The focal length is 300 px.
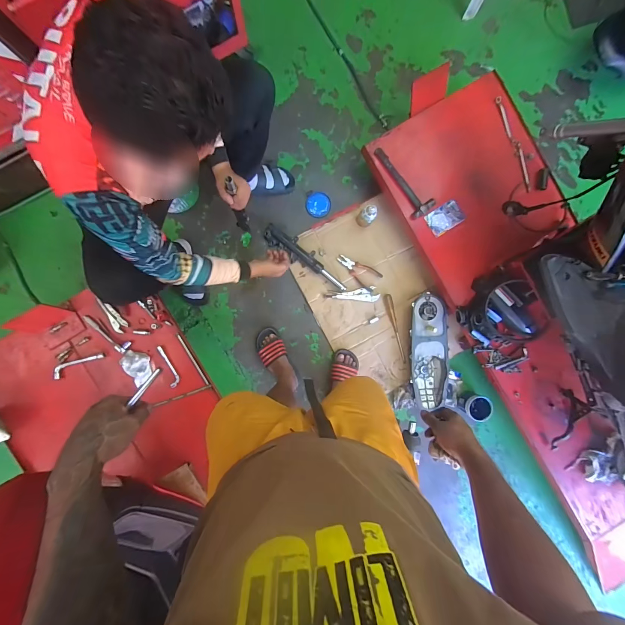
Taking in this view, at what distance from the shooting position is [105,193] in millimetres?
592

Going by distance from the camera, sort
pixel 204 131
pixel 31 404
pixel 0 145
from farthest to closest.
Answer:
pixel 31 404 → pixel 0 145 → pixel 204 131

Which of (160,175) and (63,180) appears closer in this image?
(63,180)

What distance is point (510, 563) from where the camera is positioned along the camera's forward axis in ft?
1.181

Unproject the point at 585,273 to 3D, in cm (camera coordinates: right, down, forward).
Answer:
(83.9, -11.9, 93.6)

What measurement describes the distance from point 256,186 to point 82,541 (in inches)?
46.89

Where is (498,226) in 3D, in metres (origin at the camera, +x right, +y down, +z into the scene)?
(0.740, -0.341, 1.212)

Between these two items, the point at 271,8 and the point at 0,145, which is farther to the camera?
the point at 271,8

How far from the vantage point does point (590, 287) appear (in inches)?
37.86

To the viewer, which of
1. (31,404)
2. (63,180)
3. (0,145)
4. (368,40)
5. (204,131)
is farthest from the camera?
(368,40)

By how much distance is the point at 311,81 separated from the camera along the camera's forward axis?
1290 millimetres

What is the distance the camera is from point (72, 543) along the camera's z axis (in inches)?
12.78

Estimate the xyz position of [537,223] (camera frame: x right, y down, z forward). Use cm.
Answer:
(91.0, -35.8, 123.2)

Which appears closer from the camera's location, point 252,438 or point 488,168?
point 252,438

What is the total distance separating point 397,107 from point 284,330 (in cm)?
110.7

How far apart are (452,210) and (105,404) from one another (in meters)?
1.266

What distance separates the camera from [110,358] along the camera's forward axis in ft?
3.902

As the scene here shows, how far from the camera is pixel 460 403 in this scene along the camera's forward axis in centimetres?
137.4

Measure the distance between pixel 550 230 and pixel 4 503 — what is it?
1.742 meters

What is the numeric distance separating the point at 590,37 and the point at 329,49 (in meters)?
1.135

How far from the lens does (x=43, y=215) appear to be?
1274 millimetres

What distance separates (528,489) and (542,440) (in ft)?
1.054

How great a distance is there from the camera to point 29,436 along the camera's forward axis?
1.149m
